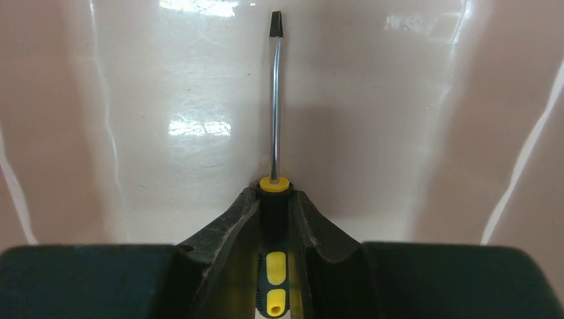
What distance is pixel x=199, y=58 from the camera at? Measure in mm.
119 mm
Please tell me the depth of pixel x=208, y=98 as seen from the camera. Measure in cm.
12.7 cm
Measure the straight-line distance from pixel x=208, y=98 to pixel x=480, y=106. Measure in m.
0.115 m
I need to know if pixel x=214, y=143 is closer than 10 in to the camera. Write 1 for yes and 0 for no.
1
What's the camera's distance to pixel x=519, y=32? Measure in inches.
4.1 in
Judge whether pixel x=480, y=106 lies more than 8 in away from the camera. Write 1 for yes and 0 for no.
0
